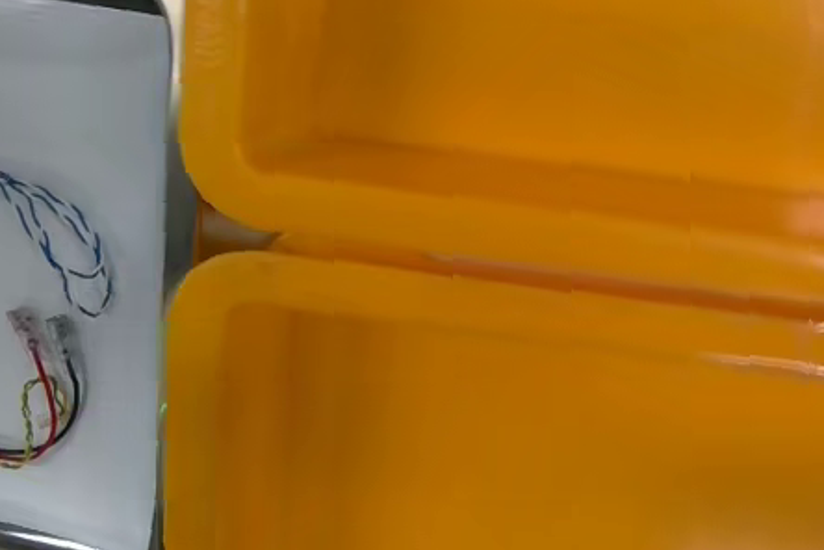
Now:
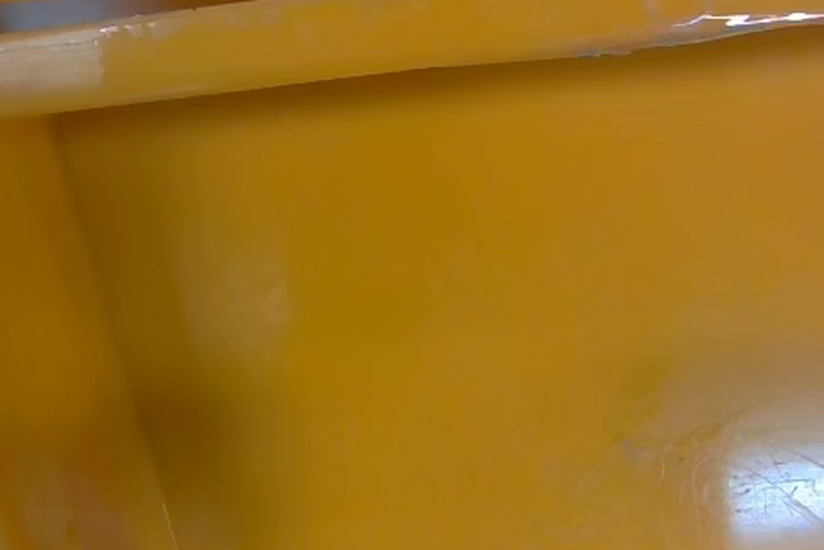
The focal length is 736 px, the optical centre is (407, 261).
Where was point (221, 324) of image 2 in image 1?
[378, 452]
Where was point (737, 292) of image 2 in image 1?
[796, 529]
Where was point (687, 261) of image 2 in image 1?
[761, 495]
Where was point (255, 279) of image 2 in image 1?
[416, 425]
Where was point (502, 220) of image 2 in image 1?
[624, 428]
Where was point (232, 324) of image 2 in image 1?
[387, 454]
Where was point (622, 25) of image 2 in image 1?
[782, 361]
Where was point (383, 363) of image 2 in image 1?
[497, 514]
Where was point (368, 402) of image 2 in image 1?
[476, 542]
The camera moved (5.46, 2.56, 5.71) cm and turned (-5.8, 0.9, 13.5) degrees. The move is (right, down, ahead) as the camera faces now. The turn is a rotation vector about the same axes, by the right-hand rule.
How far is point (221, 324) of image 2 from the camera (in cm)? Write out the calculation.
Match in image 1: (378, 452)
Lens distortion: small
Without the rotation = (378, 452) rotated by (5.8, -0.9, -13.5) degrees = (403, 378)
Disparity in x = 403 − 221 = 182 px
Pixels from centre = 403 − 407 = -4 px
Depth = (focal length × move right − pixels from centre × move ahead) / disparity = (736 × 5.46 − (-4) × 5.71) / 182 = (4018.56 − (-22.84)) / 182 = 4041.4 / 182 = 22.2 cm
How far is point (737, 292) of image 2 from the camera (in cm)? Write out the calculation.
Match in image 1: (796, 529)
Lens distortion: small
Without the rotation = (796, 529) rotated by (5.8, -0.9, -13.5) degrees = (814, 354)
Disparity in x = 814 − 737 = 77 px
Pixels from centre = 814 − 407 = 407 px
Depth = (focal length × move right − pixels from centre × move ahead) / disparity = (736 × 5.46 − 407 × 5.71) / 77 = (4018.56 − 2323.97) / 77 = 1694.59 / 77 = 22.0 cm
